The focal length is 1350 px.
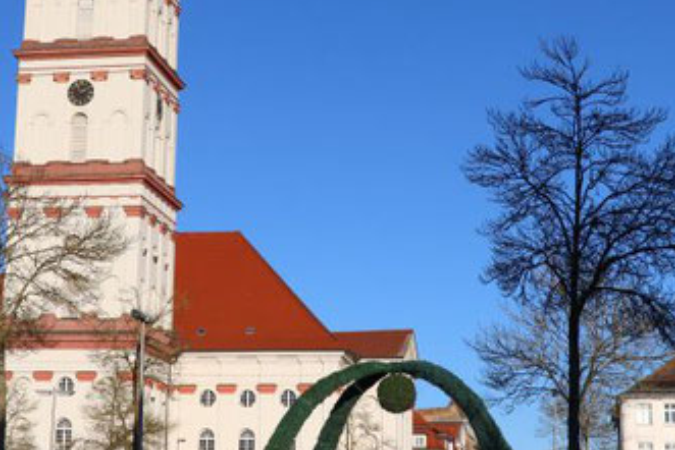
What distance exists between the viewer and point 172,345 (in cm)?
7103

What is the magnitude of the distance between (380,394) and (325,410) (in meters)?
34.2

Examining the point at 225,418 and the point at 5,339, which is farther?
the point at 225,418

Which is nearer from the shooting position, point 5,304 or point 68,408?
point 5,304

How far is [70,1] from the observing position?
2956 inches

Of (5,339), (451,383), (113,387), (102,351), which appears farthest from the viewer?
(102,351)

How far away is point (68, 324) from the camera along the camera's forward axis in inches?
2890

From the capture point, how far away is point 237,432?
3056 inches

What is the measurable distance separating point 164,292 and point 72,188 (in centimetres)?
880

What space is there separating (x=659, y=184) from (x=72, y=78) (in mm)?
51805

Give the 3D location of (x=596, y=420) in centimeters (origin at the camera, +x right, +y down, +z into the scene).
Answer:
(1071, 810, 5614)

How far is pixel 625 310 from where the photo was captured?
29.5 metres

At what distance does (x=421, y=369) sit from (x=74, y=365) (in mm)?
33791

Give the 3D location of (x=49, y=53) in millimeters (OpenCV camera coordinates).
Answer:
(-15921, -9485, 74034)

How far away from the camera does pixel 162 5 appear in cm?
7767

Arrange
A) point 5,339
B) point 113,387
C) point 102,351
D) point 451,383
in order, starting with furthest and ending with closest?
point 102,351 > point 113,387 > point 451,383 > point 5,339

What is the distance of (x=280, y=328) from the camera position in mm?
79937

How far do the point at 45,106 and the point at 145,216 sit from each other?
8.37 metres

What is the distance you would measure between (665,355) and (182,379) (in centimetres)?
3997

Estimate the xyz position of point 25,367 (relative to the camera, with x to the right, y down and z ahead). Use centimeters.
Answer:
(-1709, 782, 7336)

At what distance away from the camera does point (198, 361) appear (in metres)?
78.9

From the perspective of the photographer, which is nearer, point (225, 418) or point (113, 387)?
point (113, 387)

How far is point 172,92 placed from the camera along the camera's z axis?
3112 inches
